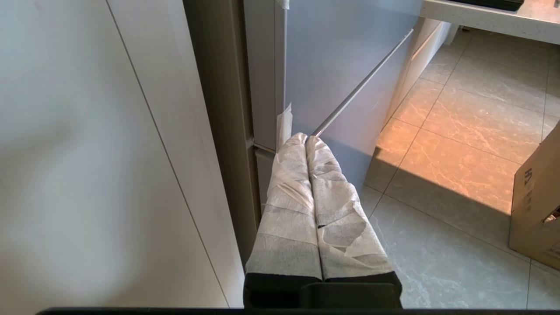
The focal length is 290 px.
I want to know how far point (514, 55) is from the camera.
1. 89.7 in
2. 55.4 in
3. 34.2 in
1. 89.7 in
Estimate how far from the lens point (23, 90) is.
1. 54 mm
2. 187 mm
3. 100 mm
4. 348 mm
2. 187 mm
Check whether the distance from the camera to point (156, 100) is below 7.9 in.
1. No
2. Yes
1. No
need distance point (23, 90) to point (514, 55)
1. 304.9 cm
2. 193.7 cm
1. 304.9 cm
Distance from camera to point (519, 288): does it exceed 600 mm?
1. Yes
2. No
1. Yes
